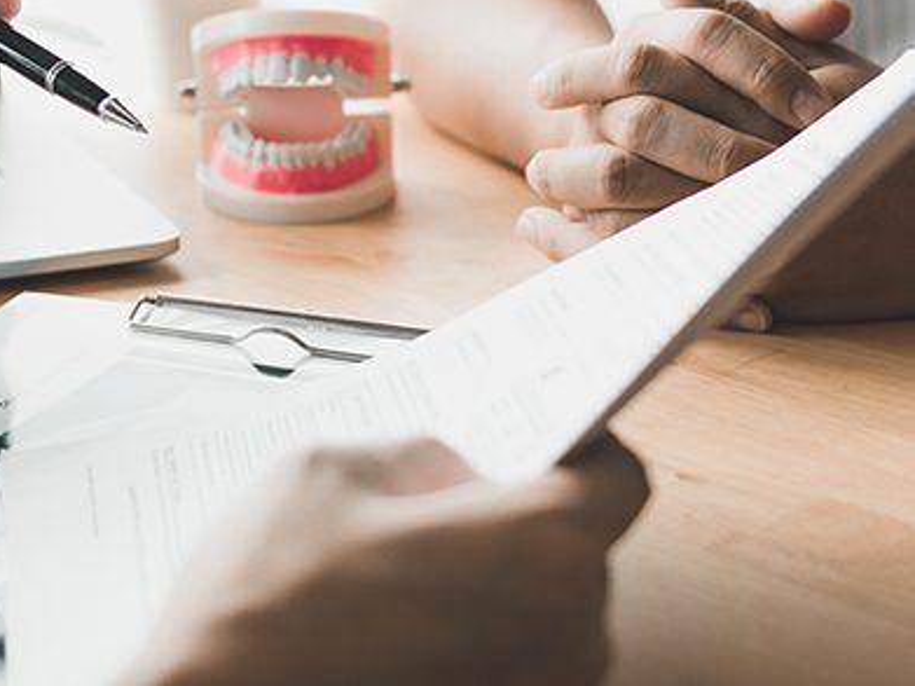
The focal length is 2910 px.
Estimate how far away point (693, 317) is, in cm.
83.7
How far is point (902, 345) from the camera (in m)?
1.102
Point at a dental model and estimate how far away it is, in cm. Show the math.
Location: (293, 115)
Endpoints: (270, 12), (319, 221)
Size in the image = sqrt((319 - 270)**2 + (221 - 12)**2) = 215 px
True size ~ 9.3 cm
Depth = focal length * true size / size in the image = 2910 * 9.3 / 215 = 125.9 cm
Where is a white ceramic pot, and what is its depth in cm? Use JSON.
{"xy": [179, 22], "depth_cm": 141.0}
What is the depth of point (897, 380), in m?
1.070
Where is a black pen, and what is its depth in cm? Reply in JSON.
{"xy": [5, 43], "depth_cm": 109.5}
